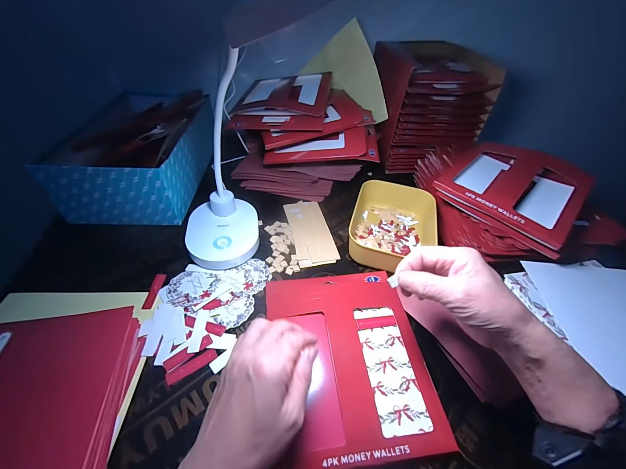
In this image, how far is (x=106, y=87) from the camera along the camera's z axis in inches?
23.89

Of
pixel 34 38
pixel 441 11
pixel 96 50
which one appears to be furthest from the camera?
pixel 441 11

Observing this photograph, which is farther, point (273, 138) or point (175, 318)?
point (273, 138)

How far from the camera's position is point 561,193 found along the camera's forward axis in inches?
18.21

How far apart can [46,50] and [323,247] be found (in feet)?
2.00

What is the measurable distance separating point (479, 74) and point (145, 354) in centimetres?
80.4

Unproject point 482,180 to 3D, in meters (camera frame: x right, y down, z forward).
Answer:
(0.305, -0.097, 0.498)

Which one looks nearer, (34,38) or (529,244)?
(529,244)

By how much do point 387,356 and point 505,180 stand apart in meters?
0.37

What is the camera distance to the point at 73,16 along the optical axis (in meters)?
0.54

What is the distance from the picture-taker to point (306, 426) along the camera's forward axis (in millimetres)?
288

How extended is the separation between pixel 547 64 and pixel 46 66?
3.511ft

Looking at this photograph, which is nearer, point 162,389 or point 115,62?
point 162,389

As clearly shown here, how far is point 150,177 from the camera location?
44.4cm

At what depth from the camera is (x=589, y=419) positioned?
0.22 m

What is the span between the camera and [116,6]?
591 millimetres

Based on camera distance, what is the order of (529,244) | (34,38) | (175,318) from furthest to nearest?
(34,38) > (529,244) > (175,318)

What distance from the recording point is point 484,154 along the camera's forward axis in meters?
0.56

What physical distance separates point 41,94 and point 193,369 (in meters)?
0.55

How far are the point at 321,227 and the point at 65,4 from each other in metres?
0.64

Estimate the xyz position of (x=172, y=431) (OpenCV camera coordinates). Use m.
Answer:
(-0.148, 0.208, 0.293)

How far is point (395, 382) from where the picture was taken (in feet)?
1.07

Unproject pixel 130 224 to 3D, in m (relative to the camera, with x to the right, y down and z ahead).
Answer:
(-0.335, -0.018, 0.510)
